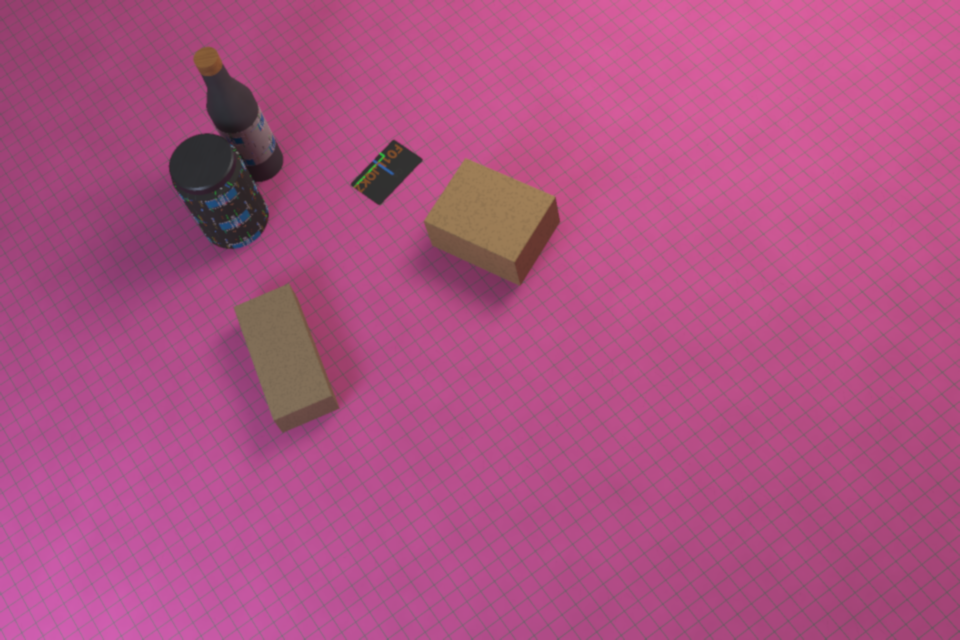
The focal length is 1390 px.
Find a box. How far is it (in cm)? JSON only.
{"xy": [492, 221], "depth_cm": 167.1}
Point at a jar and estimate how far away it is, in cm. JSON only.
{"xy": [218, 190], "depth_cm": 166.4}
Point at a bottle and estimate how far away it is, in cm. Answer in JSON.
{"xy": [238, 117], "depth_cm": 169.5}
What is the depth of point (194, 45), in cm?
193.7
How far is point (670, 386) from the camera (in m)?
1.612
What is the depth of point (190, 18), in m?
1.959
